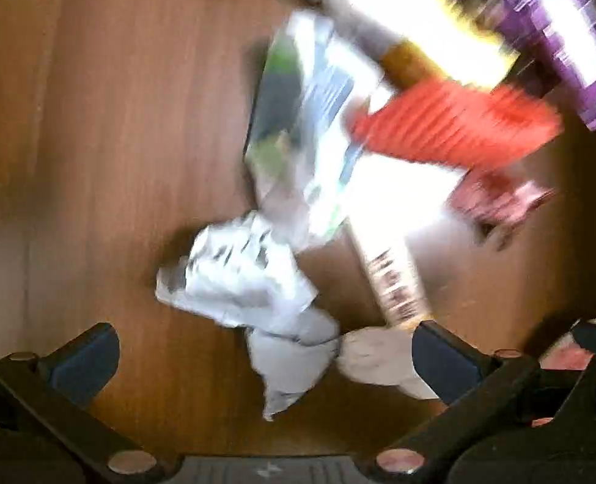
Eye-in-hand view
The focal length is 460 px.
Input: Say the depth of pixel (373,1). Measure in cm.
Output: 22.1
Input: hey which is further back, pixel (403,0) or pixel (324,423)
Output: pixel (324,423)
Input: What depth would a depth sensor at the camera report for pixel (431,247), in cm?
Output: 29.7
